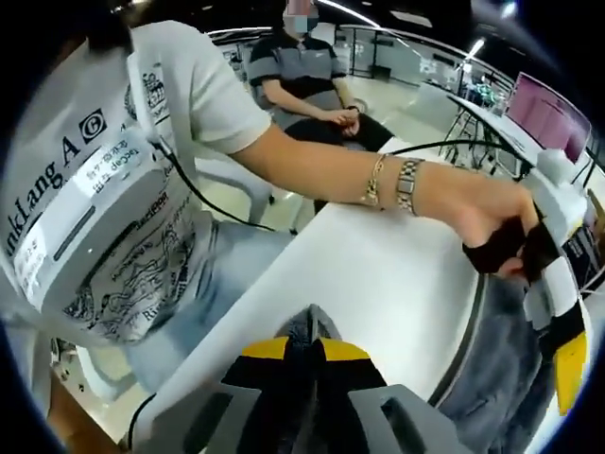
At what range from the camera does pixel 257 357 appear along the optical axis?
0.083m

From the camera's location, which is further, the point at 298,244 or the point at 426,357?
the point at 298,244

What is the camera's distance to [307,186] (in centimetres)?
22.6

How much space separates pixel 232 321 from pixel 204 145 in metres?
0.221

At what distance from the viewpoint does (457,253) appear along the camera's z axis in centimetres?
18.3

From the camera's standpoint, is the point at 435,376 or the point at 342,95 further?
the point at 342,95

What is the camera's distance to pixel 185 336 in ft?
0.904

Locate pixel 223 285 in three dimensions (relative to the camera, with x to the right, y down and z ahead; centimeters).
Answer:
(-14.7, 7.5, 33.9)

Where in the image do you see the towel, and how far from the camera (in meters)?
[304, 326], 0.126 meters

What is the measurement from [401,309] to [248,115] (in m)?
0.268

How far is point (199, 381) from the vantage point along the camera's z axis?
4.78 inches

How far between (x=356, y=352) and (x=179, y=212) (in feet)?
0.845

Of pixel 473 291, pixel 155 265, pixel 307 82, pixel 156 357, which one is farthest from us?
pixel 307 82

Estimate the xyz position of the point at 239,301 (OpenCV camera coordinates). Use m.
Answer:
(-0.057, 0.050, 0.164)

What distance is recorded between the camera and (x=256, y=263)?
1.215 feet

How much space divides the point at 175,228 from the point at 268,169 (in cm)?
14.9

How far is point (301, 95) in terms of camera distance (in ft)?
2.164

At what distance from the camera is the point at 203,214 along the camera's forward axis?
1.132 ft
